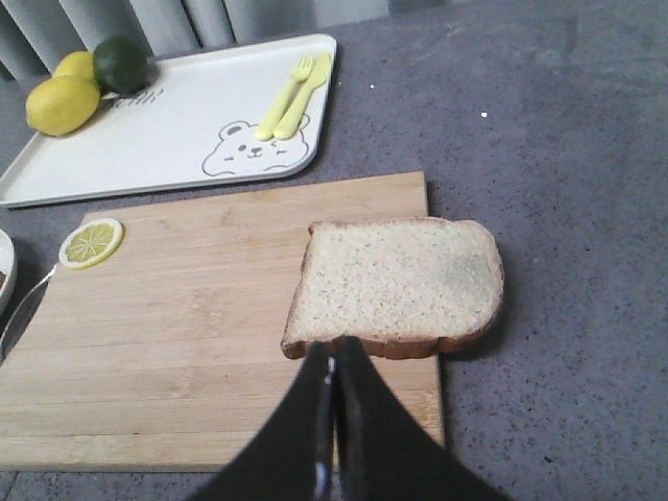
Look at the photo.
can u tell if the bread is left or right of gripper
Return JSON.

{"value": "right"}

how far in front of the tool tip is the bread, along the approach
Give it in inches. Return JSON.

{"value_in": 8.1}

